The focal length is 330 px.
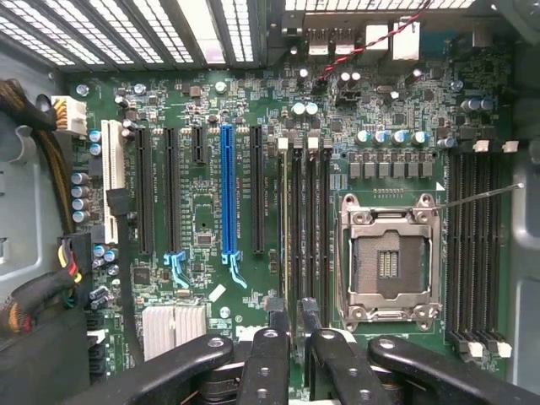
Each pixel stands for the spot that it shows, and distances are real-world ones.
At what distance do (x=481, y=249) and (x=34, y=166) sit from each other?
316 millimetres

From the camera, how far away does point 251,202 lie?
9.51 inches

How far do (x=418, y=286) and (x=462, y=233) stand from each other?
0.051 metres

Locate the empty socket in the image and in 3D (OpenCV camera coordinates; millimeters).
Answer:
[387, 258], at (87, 38, 244)

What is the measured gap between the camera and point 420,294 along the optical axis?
24.2 centimetres

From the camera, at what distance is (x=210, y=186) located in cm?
24.4

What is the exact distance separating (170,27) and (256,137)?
87 mm

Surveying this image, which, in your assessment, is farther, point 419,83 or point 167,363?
point 419,83

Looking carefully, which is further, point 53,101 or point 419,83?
point 419,83

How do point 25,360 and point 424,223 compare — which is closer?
point 25,360

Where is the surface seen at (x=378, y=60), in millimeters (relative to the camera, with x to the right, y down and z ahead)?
(76, -102, 230)

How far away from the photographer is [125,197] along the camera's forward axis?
8.98 inches

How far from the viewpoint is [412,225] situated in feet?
0.784

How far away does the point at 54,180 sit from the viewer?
231 mm

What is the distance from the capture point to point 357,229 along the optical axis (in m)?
0.239

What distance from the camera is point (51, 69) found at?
229 millimetres

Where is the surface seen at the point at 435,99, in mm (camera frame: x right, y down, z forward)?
(122, -78, 240)

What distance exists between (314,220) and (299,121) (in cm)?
7.2
